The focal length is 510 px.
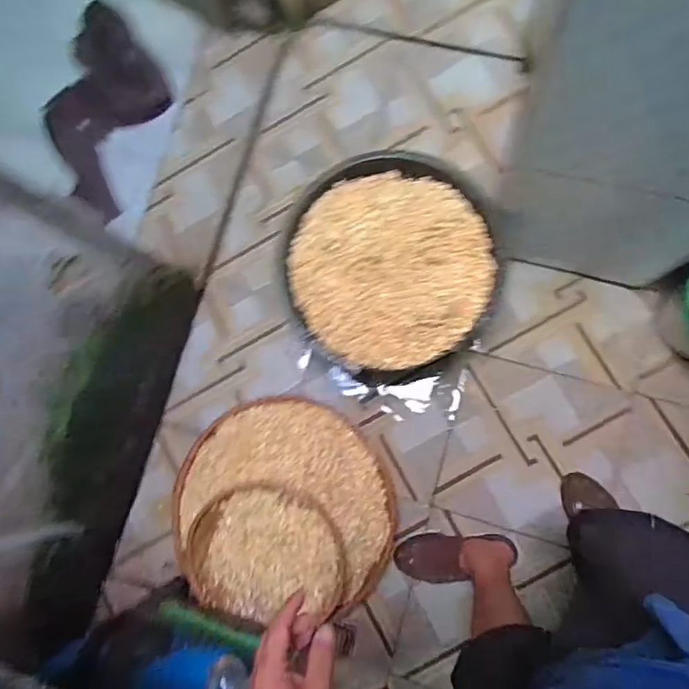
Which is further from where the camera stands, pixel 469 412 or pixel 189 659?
pixel 469 412

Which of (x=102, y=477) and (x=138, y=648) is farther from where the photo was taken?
(x=102, y=477)

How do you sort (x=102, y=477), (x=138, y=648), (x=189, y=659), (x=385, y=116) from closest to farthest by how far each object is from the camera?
(x=189, y=659)
(x=138, y=648)
(x=102, y=477)
(x=385, y=116)

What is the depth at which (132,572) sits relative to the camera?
4.164 feet

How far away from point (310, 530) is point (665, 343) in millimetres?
948

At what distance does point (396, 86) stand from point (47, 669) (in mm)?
1559

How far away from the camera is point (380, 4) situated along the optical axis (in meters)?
1.478

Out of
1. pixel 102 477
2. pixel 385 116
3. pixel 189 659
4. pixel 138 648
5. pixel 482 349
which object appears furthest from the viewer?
pixel 385 116

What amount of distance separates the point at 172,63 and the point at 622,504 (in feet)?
6.479

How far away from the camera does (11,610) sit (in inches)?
39.13

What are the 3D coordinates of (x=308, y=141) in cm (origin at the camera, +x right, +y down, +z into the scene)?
(-10.5, -58.4, 145.9)

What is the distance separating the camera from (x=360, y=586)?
1184 mm

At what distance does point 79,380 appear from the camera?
1.004m

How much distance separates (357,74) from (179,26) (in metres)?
0.757

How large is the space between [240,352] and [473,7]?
123.5 cm

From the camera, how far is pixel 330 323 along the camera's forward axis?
3.605 ft

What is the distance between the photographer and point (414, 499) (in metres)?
1.243

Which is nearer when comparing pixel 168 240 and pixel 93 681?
pixel 93 681

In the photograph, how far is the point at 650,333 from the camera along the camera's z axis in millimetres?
1221

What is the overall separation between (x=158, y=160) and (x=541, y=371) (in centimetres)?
116.0

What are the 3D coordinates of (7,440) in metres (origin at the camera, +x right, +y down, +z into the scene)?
(-0.581, 0.165, 0.873)

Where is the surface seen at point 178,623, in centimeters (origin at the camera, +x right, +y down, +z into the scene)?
(-31.5, 52.9, 96.1)

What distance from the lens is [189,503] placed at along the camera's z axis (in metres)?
1.225
